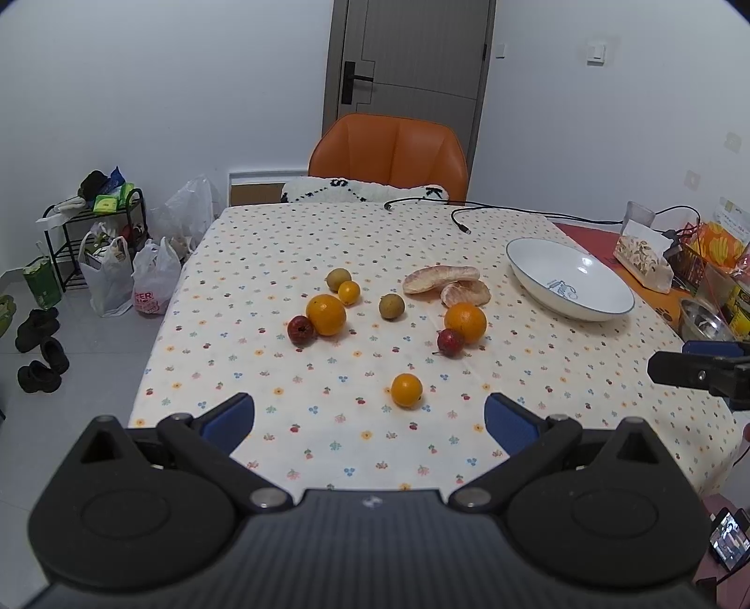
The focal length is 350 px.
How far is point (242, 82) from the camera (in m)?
1.38
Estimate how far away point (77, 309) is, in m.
1.43
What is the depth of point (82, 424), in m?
0.94
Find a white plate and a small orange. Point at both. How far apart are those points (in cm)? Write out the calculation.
White plate: pixel (563, 278), depth ≈ 48.7 cm
Small orange: pixel (464, 318), depth ≈ 32.9 cm
Gap in the image plane ≈ 21.8 cm
Depth gap = 48.7 − 32.9 = 15.8 cm
Straight-line distance = √(gap in the image plane² + depth gap²) = √(21.8² + 15.8²) = 26.9 cm
